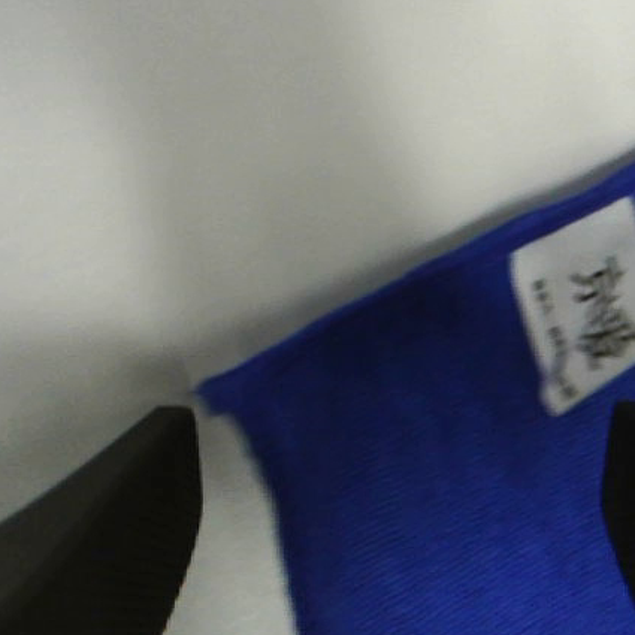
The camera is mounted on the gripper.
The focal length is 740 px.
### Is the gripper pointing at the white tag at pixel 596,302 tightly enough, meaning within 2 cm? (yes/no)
no

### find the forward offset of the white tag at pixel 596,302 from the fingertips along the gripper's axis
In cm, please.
2.7 cm

